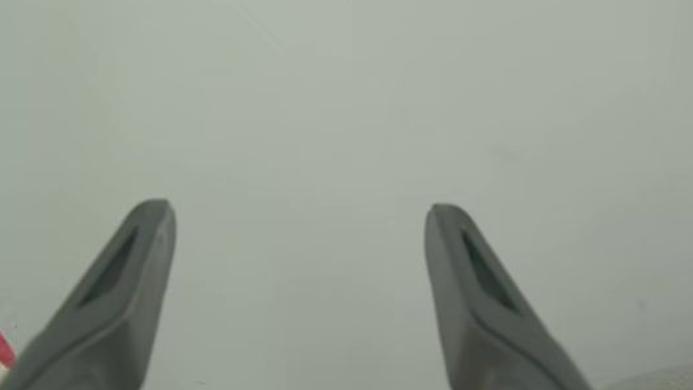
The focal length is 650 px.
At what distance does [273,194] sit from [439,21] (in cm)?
24.3

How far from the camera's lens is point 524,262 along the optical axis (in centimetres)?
68.6

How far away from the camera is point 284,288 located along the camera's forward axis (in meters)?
0.71

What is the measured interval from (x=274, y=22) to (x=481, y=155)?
245mm

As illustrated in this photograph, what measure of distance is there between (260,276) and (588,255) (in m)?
0.35

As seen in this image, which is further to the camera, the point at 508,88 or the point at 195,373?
the point at 195,373

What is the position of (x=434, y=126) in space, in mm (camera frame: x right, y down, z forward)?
(87, -69, 646)

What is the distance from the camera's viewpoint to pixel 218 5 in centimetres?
62.1

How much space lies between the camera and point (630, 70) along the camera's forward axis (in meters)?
0.62

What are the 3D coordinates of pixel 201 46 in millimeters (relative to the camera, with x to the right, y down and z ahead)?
(-147, -149, 634)

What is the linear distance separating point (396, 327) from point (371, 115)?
0.24 meters

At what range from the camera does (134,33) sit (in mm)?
633

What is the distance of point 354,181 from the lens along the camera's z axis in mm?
668

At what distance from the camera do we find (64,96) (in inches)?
25.82

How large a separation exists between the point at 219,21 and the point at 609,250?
1.513 feet

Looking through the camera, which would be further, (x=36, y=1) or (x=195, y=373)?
(x=195, y=373)

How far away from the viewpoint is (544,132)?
0.64 meters

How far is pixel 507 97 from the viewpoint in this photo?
2.079 ft

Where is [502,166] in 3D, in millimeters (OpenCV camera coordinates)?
(156, -29, 655)

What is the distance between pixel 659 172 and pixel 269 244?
1.323 feet
